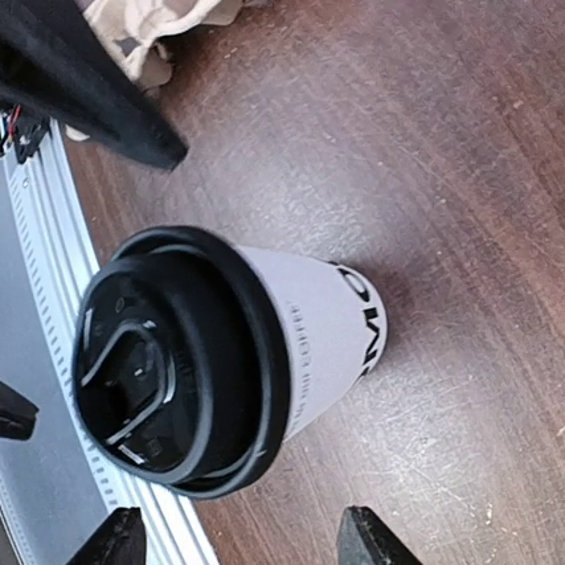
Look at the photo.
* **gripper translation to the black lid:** Left: 1.5 centimetres; up: 2.5 centimetres; forward: 3.5 centimetres.
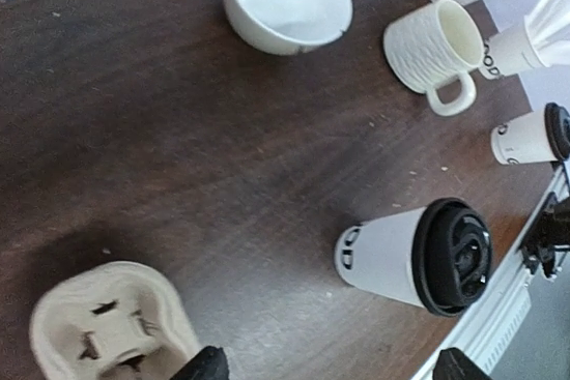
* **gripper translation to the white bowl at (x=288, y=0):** Left: 4.4 centimetres; up: 12.7 centimetres; forward: 29.5 centimetres.
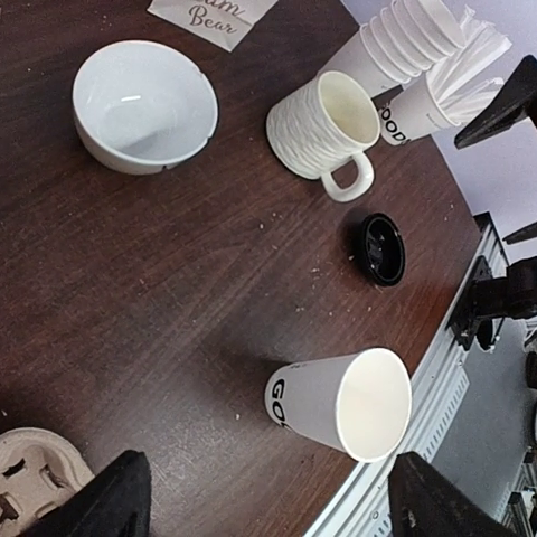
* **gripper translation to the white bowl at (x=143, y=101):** Left: 11.3 centimetres; up: 10.8 centimetres; forward: 26.9 centimetres.
